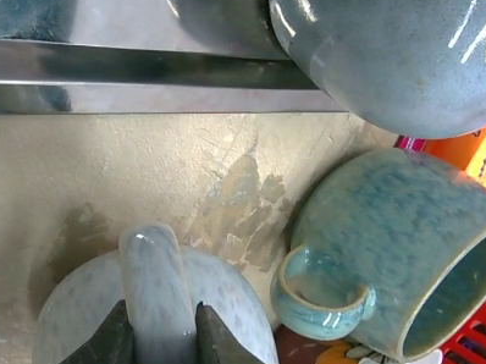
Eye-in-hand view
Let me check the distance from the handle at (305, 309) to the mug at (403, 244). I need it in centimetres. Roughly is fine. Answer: 6 cm
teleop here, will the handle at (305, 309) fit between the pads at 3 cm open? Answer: no
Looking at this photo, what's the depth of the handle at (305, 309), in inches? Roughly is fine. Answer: 8 in
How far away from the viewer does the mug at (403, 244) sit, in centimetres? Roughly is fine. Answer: 22 cm
